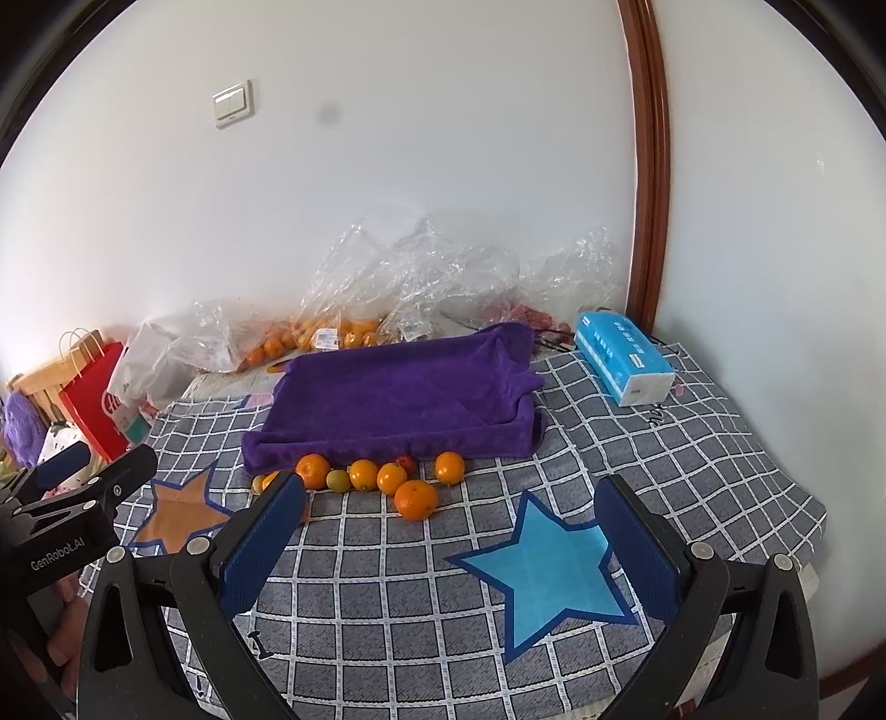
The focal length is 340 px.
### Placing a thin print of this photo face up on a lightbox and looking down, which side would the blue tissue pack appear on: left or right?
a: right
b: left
a

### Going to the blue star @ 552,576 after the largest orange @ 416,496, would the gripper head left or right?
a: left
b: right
b

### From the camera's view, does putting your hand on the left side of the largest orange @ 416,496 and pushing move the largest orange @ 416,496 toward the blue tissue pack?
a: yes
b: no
a

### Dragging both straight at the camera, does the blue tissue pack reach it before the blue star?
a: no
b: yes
a

